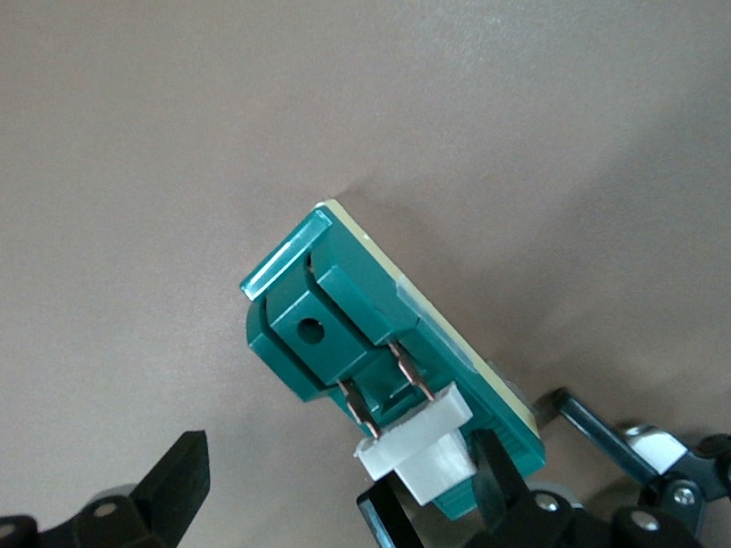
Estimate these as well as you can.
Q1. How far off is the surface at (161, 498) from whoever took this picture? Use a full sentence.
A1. Seen from the camera, the surface at (161, 498) lies at a depth of 11.6 centimetres.

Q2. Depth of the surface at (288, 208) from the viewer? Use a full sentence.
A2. The camera sees the surface at (288, 208) at a depth of 17.4 centimetres.

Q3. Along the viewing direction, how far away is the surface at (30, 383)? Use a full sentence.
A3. Along the camera's viewing axis, the surface at (30, 383) is 21.7 centimetres out.

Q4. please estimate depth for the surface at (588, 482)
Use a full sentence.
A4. The z-distance from the camera to the surface at (588, 482) is 18.1 centimetres.

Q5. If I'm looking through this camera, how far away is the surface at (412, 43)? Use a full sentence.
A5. In camera coordinates, the surface at (412, 43) has a depth of 15.4 centimetres.

